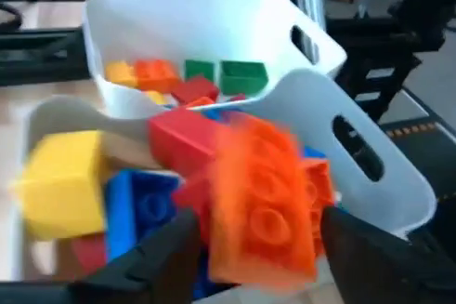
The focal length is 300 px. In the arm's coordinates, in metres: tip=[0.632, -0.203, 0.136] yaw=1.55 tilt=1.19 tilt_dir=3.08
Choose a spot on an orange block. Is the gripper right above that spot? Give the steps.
Orange block: at (264, 209)
Spot straight below the gripper: (260, 222)
Offset right in the image: about 0.000 m
Offset up in the image: about 0.001 m
Image right, in the arm's axes = (cos(yaw), sin(yaw)) = (cos(1.55), sin(1.55)) = (0.021, 1.000)
Image up, in the arm's axes = (-sin(yaw), cos(yaw)) = (-1.000, 0.021)
Move = offset right * image right + offset up * image up = 0.000 * (0.021, 1.000) + 0.001 * (-1.000, 0.021) = (-0.001, 0.000) m
New position = tip + move = (0.632, -0.203) + (-0.001, 0.000) = (0.631, -0.203) m
Distance to move = sqrt((-0.001)^2 + 0.000^2) = 0.001 m
Lined up (within 0.02 m)? 0.001 < 0.02, so yes
